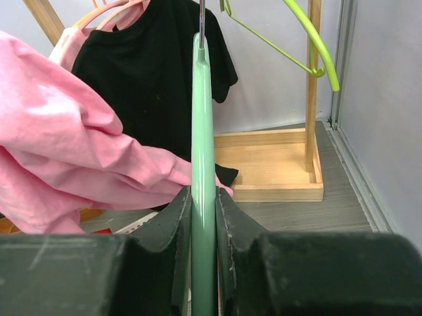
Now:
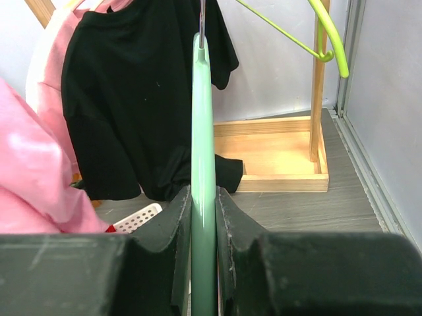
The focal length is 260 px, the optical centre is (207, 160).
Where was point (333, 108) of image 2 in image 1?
[328, 120]
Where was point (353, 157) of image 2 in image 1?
[347, 167]
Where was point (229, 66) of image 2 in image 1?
[228, 81]
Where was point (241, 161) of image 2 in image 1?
[237, 171]
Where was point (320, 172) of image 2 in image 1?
[315, 181]
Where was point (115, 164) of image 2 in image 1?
hidden
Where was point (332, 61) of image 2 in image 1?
[324, 77]
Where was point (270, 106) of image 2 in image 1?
[267, 119]
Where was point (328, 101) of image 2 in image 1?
[322, 114]
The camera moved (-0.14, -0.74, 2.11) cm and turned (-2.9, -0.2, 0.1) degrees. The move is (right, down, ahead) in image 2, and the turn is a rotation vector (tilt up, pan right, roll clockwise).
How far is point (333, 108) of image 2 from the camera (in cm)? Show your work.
In image 1: (328, 120)
Lens distortion: small
With the camera's turn undone = (328, 120) rotated by (2.9, 0.2, -0.1) degrees = (330, 106)
Disparity in x = 330 - 333 = -3 px, too small to triangulate
Depth: about 86.1 cm
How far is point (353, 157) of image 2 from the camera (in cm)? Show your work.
In image 1: (347, 167)
Lens distortion: small
With the camera's turn undone = (347, 167) rotated by (2.9, 0.2, -0.1) degrees = (348, 154)
Disparity in x = 348 - 353 = -5 px, too small to triangulate
Depth: about 69.2 cm
